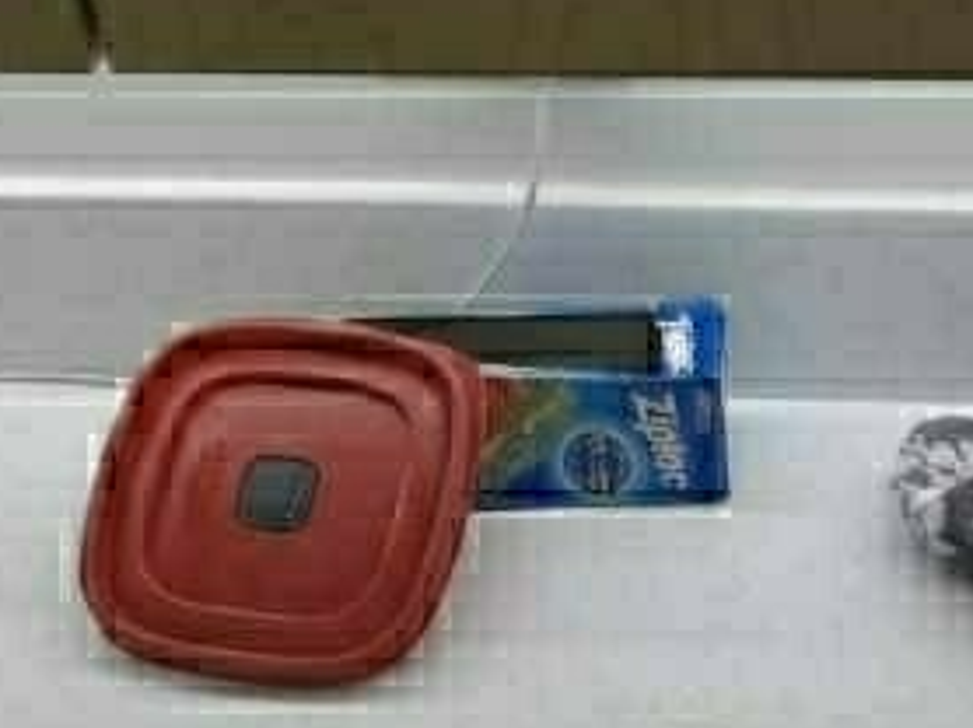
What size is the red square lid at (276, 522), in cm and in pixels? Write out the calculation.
Real size ≈ 13.6 cm
Endpoints: (238, 677), (327, 324)
Size in the image = √((327 - 238)² + (677 - 324)²) = 364 px
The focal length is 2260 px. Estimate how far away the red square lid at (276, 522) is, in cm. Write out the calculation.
Depth = focal length · real size / size in the image = 2260 · 13.6 / 364 = 84.4 cm
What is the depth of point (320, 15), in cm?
50.4
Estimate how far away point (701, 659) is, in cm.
78.1
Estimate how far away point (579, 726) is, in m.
0.757
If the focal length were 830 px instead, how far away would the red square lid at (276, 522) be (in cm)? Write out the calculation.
Depth = focal length · real size / size in the image = 830 · 13.6 / 364 = 31.0 cm
